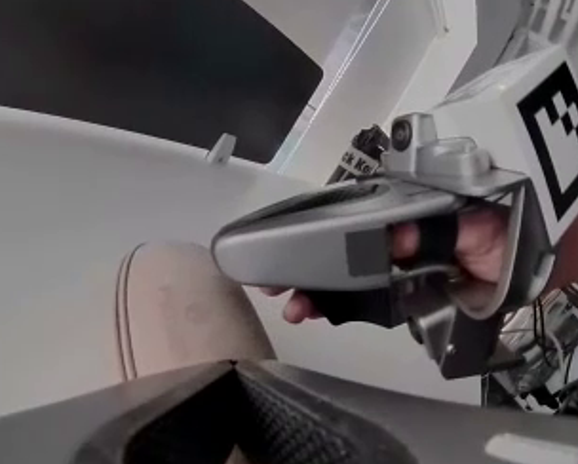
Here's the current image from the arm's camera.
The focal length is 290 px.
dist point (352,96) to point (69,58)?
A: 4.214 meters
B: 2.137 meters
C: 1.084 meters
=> C: 1.084 meters
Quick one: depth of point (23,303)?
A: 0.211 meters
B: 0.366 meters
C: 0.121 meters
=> C: 0.121 meters
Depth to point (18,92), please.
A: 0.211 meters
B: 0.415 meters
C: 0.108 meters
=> A: 0.211 meters
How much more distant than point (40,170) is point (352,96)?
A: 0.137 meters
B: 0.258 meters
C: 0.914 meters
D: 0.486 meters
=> C: 0.914 meters
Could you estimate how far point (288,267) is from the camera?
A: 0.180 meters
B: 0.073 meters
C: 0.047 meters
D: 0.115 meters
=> D: 0.115 meters
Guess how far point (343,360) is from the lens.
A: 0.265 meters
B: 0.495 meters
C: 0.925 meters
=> A: 0.265 meters
